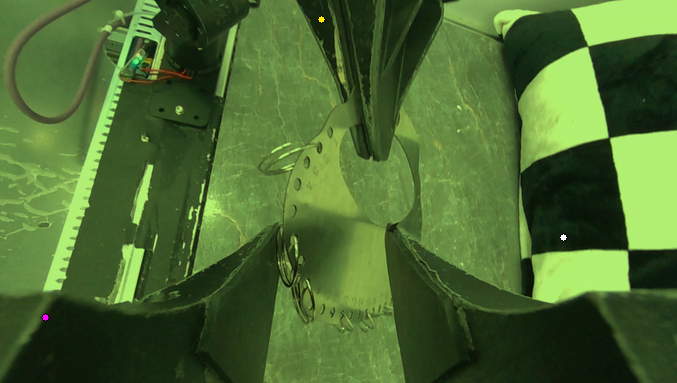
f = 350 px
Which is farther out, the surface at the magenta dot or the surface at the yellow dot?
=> The surface at the yellow dot, it's more distant.
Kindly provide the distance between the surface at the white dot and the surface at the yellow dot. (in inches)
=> Best guess: 19.2 inches.
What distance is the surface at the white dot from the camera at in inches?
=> The camera is 18.8 inches from the surface at the white dot.
